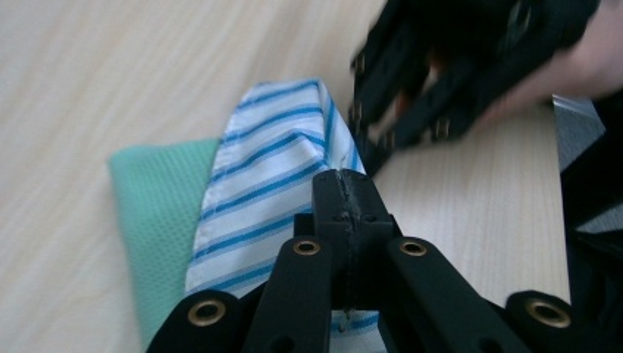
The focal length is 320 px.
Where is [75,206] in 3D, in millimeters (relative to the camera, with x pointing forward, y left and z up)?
(170, 127, -16)

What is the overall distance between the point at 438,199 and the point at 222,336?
0.583 feet

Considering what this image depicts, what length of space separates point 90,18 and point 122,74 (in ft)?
0.20

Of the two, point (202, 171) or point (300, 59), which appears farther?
point (300, 59)

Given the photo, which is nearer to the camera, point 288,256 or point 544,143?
point 288,256

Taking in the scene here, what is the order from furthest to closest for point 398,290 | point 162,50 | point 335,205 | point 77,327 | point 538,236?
point 162,50, point 538,236, point 77,327, point 335,205, point 398,290

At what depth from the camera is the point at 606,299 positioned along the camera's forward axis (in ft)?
0.89

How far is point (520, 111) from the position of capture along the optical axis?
24.4cm

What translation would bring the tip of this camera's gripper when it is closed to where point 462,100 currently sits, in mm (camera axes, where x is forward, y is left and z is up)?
(16, -52, 38)

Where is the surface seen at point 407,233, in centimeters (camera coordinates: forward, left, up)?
(18.9, -5.7, -3.3)

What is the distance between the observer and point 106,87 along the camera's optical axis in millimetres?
206

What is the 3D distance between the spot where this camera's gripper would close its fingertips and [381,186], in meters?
0.09

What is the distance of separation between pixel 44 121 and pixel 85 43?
0.07 metres

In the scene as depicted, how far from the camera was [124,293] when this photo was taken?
6.11 inches

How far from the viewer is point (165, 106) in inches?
8.07

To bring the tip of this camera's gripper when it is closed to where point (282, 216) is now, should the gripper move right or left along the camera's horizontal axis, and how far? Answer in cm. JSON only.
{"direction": "left", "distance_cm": 2.4}

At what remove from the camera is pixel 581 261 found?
306 mm

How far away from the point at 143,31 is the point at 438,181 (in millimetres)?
233

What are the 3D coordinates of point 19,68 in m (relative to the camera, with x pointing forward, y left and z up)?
(0.204, 0.187, 0.070)

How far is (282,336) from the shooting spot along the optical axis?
0.05 metres

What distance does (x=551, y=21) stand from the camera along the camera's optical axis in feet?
0.38

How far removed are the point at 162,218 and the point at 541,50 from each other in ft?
0.61

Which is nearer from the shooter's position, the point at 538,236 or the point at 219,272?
the point at 219,272

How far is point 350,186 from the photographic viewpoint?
0.10 m

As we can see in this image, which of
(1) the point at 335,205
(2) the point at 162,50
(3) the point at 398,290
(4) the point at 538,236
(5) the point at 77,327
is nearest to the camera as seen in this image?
(3) the point at 398,290

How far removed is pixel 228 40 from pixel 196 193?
0.13 metres

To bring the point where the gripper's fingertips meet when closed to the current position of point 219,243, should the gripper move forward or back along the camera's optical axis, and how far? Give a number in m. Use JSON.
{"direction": "forward", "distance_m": 0.044}
